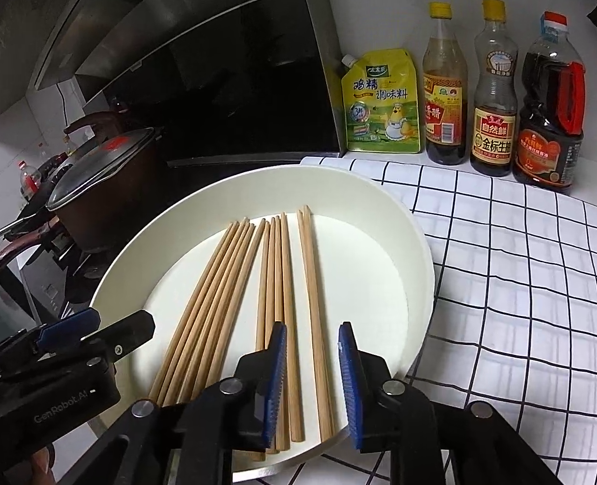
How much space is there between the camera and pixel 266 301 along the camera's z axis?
239mm

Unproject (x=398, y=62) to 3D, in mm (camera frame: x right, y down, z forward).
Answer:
(151, -288, 370)

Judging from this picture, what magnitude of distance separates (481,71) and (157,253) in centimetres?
46.4

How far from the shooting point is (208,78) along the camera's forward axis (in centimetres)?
46.9

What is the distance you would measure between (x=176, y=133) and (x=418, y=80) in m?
0.533

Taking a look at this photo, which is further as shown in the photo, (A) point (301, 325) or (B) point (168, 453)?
(A) point (301, 325)

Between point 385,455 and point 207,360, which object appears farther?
point 207,360

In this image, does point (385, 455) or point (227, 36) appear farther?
point (227, 36)

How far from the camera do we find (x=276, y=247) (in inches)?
11.22

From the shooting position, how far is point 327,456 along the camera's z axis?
0.507ft

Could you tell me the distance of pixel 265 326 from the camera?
8.64 inches

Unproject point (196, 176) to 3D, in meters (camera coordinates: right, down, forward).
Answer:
(-0.220, -0.145, 0.589)

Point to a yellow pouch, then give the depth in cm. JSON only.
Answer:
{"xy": [380, 102], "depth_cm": 41.4}

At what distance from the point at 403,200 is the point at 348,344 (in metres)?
0.276

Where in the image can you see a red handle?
(574, 100)

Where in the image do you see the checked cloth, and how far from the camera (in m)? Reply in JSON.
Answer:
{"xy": [544, 298], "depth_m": 0.191}

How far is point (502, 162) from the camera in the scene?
0.322 m

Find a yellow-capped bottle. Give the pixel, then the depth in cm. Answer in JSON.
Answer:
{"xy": [445, 88], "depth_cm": 30.6}

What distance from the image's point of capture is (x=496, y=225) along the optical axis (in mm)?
270

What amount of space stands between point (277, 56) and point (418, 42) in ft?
0.717

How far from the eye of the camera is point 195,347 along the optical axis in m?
0.223
